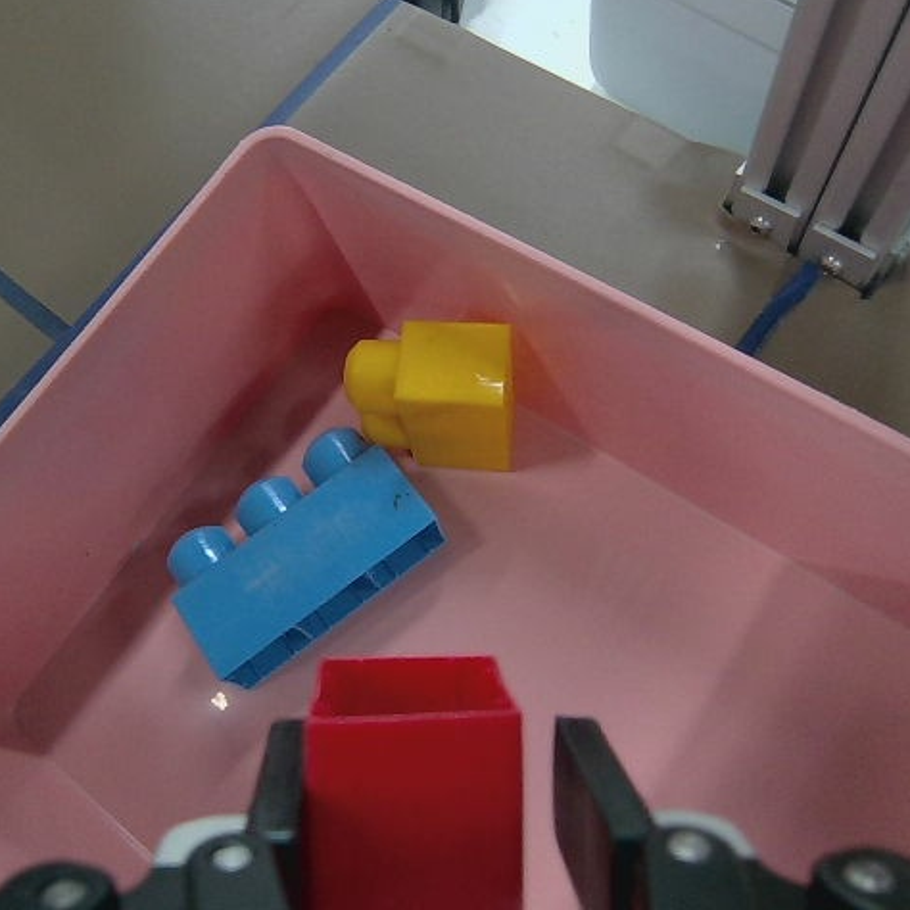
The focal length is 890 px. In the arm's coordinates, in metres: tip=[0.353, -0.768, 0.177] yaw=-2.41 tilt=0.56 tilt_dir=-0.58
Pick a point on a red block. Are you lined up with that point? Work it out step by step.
Red block: at (411, 776)
Going straight down, the gripper lands at: (432, 770)
Error right in the image ≈ 0.001 m
Error up in the image ≈ -0.003 m
Image right, in the arm's axes = (cos(yaw), sin(yaw)) = (cos(-2.41), sin(-2.41)) = (-0.744, -0.668)
Image up, in the arm's axes = (-sin(yaw), cos(yaw)) = (0.668, -0.744)
Move = error right × image right + error up × image up = 0.001 × (-0.744, -0.668) + (-0.003) × (0.668, -0.744) = (-0.003, 0.002) m
Goal = tip + move = (0.353, -0.768) + (-0.003, 0.002) = (0.350, -0.766) m
Length of the move = √((-0.003)² + 0.002²) = 0.004 m
Lined up (within 0.02 m)? 0.004 < 0.02, so yes
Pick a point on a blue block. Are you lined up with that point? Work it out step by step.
Blue block: at (308, 574)
Going straight down, the gripper lands at: (432, 770)
Error right in the image ≈ -0.055 m
Error up in the image ≈ 0.078 m
Image right, in the arm's axes = (cos(yaw), sin(yaw)) = (cos(-2.41), sin(-2.41)) = (-0.744, -0.668)
Image up, in the arm's axes = (-sin(yaw), cos(yaw)) = (0.668, -0.744)
Move = error right × image right + error up × image up = -0.055 × (-0.744, -0.668) + 0.078 × (0.668, -0.744) = (0.093, -0.021) m
Goal = tip + move = (0.353, -0.768) + (0.093, -0.021) = (0.446, -0.789) m
Length of the move = √(0.093² + (-0.021)²) = 0.095 m
Lined up (within 0.02 m)? 0.095 ≥ 0.02, so no
